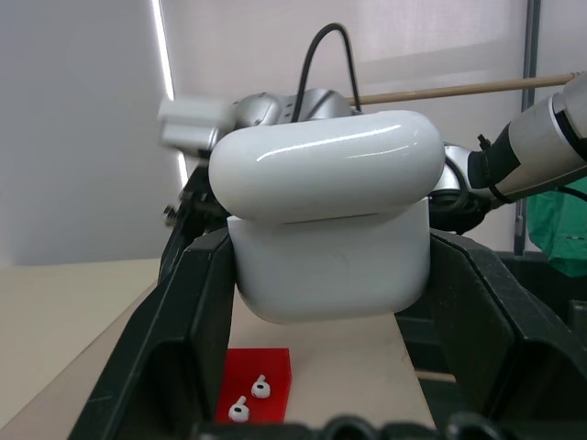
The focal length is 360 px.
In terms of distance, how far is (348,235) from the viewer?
88 millimetres

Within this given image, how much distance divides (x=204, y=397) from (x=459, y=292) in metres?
0.055

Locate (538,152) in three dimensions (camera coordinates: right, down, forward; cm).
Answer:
(19.7, -5.5, 28.7)

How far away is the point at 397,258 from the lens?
0.088 meters

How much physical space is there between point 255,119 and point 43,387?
389mm

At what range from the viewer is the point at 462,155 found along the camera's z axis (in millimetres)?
340

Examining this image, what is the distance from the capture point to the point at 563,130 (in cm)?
26.9

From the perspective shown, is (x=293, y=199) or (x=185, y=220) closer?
(x=293, y=199)

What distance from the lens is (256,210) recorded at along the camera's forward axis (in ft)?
0.259

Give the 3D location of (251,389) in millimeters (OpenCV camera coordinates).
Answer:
(-38, 152, 326)

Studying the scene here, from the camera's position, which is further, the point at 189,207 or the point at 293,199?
the point at 189,207

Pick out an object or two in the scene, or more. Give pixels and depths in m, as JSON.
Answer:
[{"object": "earbuds", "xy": [262, 390], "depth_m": 0.322}, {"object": "white case", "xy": [326, 215], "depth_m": 0.082}]

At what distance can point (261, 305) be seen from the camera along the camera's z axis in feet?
0.306

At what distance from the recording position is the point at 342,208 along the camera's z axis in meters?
0.079

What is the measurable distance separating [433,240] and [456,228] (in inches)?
11.47

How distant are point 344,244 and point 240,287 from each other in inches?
1.18

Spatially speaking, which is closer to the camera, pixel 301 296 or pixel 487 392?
pixel 487 392

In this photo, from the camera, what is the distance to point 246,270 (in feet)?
0.303
